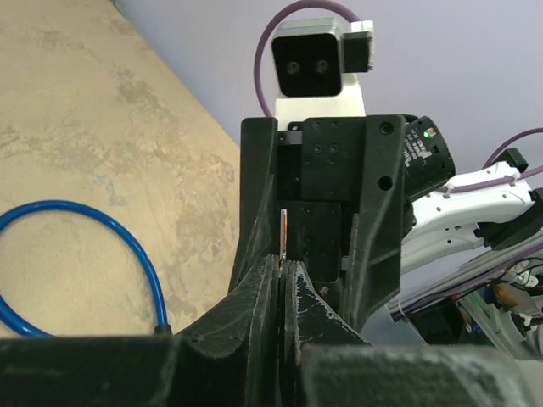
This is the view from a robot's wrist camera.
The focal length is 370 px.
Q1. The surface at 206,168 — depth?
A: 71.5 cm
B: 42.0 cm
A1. A

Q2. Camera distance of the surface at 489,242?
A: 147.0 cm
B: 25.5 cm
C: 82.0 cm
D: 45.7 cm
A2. D

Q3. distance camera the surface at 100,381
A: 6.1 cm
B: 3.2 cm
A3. B

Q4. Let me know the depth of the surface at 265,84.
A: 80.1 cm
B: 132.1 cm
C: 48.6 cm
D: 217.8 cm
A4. A

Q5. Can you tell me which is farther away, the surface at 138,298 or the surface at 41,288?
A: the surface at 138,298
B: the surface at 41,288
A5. A

